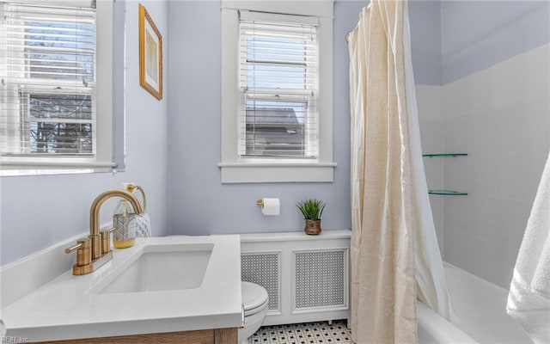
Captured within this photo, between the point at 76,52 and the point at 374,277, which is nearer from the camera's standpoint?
the point at 76,52

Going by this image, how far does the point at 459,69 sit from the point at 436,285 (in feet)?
5.20

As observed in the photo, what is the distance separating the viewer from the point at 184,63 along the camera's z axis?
1.84 metres

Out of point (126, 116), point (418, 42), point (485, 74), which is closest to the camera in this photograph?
point (126, 116)

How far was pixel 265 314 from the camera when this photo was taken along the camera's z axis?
1.35m

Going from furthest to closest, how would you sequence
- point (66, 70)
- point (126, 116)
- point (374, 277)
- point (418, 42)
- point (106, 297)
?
point (418, 42), point (374, 277), point (126, 116), point (66, 70), point (106, 297)

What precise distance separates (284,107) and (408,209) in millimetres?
1155

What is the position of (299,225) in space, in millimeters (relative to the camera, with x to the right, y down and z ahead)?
(177, 387, 1928)

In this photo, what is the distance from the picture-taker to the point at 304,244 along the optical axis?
69.7 inches

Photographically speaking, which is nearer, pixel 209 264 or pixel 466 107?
pixel 209 264

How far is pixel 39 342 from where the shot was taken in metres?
0.47

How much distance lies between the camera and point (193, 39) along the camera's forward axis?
6.07ft

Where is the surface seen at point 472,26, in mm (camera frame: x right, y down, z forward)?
(1356, -1002, 1838)

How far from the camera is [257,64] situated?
192 centimetres

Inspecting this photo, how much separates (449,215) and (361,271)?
101cm

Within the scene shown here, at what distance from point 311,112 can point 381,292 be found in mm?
1269

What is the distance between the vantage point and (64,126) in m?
0.75

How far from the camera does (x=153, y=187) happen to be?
1516 millimetres

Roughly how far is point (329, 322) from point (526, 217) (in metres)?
1.31

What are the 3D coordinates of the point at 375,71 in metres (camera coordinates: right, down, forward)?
(0.54, -0.53, 1.42)

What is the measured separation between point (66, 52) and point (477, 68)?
2.23 metres

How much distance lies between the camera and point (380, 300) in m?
1.30
